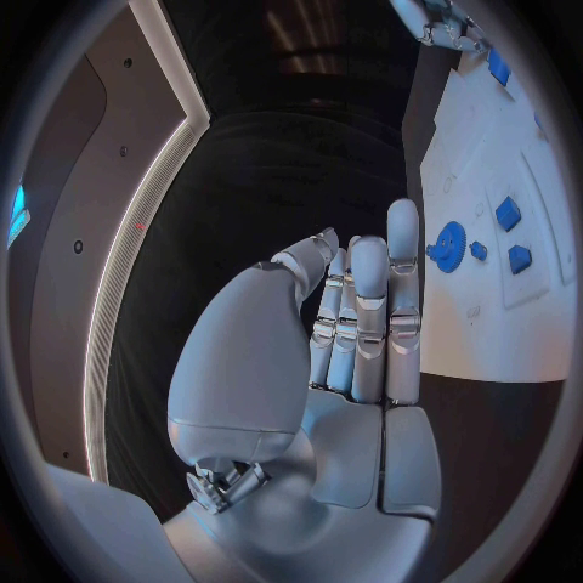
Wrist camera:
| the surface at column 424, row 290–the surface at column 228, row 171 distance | 1.153 metres |
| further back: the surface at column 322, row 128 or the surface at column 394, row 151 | the surface at column 322, row 128 |
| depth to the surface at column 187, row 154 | 1.145 metres |
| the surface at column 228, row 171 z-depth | 0.936 metres |
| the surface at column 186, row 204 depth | 0.971 metres |
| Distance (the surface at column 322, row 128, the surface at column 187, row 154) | 1.227 metres |
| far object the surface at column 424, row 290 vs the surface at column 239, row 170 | the surface at column 239, row 170 |
